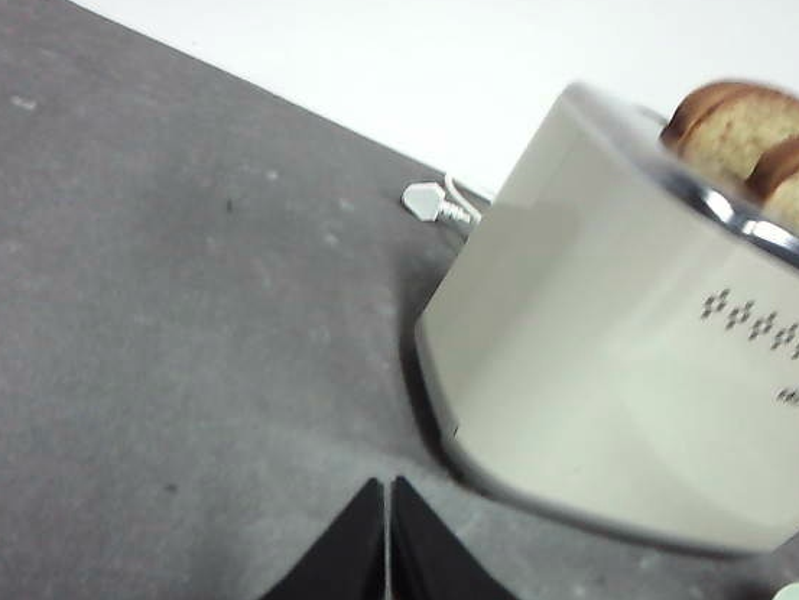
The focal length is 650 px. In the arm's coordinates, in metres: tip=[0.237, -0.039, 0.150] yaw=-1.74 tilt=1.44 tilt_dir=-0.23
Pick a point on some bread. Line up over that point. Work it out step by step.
Bread: at (737, 127)
Where the gripper would land: below the image
Error right in the image: about 0.152 m
Error up in the image: about 0.251 m
Image right, in the arm's axes = (cos(yaw), sin(yaw)) = (cos(-1.74), sin(-1.74)) = (-0.168, -0.986)
Image up, in the arm's axes = (-sin(yaw), cos(yaw)) = (0.986, -0.168)
Move = error right * image right + error up * image up = 0.152 * (-0.168, -0.986) + 0.251 * (0.986, -0.168) = (0.222, -0.192) m
New position = tip + move = (0.237, -0.039) + (0.222, -0.192) = (0.459, -0.231) m
Length of the move = sqrt(0.222^2 + (-0.192)^2) = 0.294 m
Lined up to begin with (within 0.02 m)? 0.294 >= 0.02, so no
